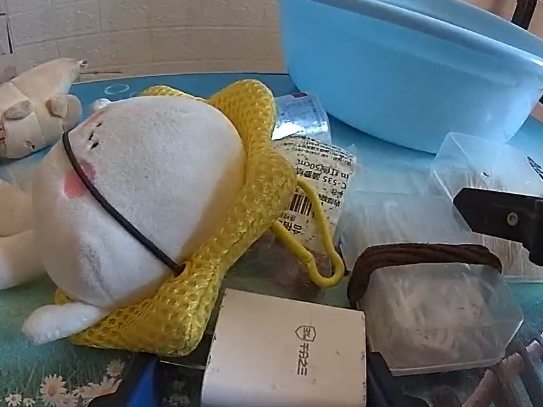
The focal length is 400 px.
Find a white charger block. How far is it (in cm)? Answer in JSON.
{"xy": [287, 363], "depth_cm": 10.5}
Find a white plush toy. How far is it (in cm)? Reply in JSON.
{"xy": [164, 160], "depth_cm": 10.7}
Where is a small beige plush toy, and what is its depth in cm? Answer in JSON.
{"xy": [31, 110], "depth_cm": 18.1}
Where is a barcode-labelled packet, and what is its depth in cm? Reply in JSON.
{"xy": [327, 166], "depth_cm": 15.4}
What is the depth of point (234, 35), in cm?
70.6
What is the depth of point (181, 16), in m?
0.661
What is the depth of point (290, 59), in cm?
25.5
